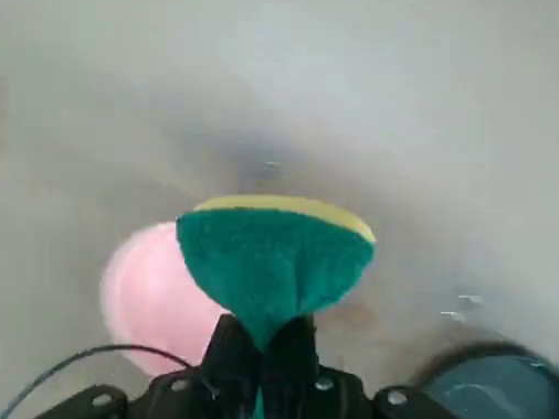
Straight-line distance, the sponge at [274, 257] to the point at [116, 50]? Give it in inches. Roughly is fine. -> 11
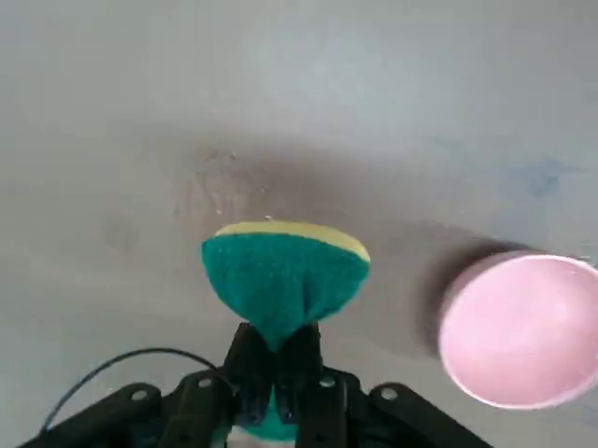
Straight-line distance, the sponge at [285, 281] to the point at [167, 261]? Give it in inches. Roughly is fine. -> 9
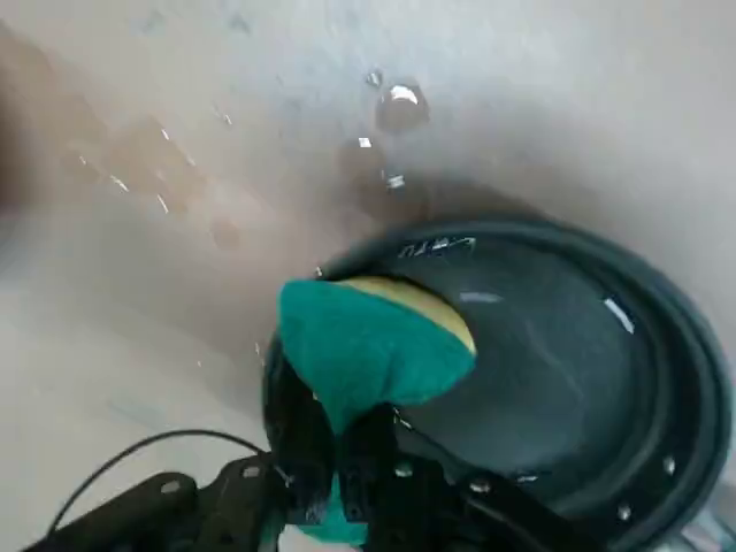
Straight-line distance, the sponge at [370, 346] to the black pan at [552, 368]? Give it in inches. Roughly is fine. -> 3
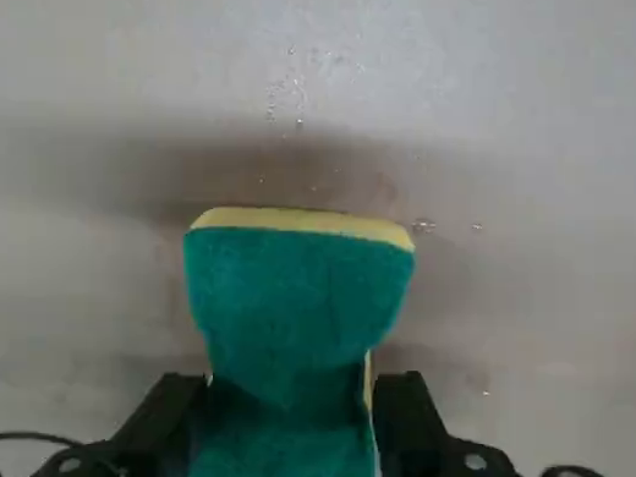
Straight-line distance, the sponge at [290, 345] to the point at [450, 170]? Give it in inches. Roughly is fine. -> 3
